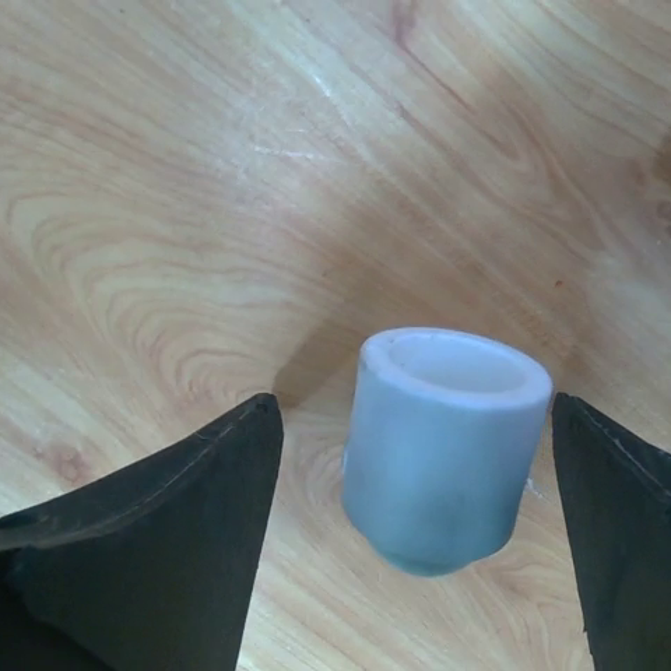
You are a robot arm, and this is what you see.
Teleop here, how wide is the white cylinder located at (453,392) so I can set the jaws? ~1.3 inches
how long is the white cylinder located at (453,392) ~1.8 inches
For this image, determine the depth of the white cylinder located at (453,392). ~3.8 inches
